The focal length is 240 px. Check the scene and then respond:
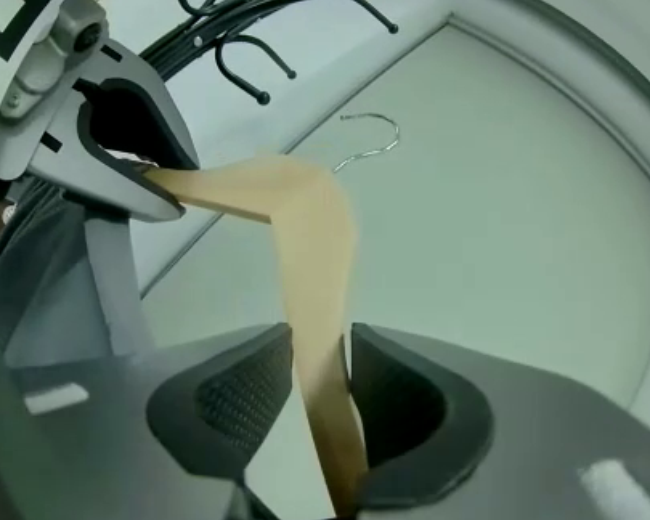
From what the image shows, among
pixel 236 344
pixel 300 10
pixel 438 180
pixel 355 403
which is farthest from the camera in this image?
pixel 438 180

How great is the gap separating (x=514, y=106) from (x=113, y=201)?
1.140 meters

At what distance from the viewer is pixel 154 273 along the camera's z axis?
0.667 meters

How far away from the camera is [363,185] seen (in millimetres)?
662

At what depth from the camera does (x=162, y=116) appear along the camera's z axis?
0.127 m

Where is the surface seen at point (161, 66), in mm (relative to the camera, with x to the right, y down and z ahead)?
(-222, -241, 218)

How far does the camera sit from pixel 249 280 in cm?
64.9

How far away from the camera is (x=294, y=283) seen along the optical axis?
121mm

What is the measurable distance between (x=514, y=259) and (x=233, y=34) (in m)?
0.827

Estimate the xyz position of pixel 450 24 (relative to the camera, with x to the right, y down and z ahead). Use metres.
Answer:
(0.618, -1.103, 0.736)

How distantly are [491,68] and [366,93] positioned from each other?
0.606m

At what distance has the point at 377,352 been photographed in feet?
0.304

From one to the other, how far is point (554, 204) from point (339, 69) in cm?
83.2

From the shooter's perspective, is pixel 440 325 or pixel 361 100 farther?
pixel 361 100

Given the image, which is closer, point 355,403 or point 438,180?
point 355,403

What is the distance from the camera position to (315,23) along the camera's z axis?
1.461 ft

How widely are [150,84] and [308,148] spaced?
0.633 metres

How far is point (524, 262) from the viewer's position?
0.588 m

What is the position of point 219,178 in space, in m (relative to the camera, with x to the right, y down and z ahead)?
(-0.069, -0.050, 0.142)

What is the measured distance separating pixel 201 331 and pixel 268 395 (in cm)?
64.0

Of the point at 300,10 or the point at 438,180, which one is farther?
the point at 438,180

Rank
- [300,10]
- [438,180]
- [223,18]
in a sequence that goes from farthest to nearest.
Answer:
1. [438,180]
2. [300,10]
3. [223,18]

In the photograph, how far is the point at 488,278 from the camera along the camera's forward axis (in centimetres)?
59.4
